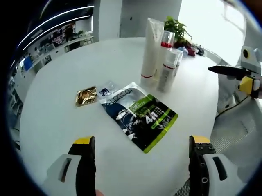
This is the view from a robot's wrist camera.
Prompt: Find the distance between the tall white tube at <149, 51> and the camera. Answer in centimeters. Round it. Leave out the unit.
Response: 18

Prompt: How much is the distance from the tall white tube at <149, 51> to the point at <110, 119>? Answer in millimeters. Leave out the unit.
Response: 178

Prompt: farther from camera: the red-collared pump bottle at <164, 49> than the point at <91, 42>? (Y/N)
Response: N

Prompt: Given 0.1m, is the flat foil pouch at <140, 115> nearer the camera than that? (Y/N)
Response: N

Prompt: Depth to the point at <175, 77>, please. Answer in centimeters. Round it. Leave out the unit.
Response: 32

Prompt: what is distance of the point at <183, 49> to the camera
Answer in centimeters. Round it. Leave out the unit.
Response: 57

